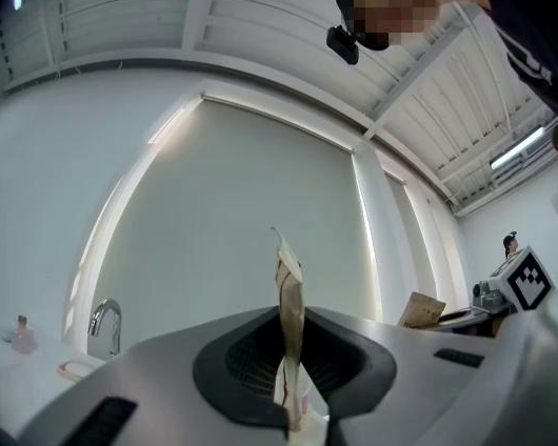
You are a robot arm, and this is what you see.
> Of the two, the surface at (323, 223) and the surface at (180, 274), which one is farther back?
The surface at (323, 223)
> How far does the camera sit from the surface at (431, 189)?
192.1 cm
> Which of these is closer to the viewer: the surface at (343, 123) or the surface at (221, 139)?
The surface at (221, 139)
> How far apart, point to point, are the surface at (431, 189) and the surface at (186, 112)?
329.1 cm
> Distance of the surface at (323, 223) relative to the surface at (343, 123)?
123.4 cm
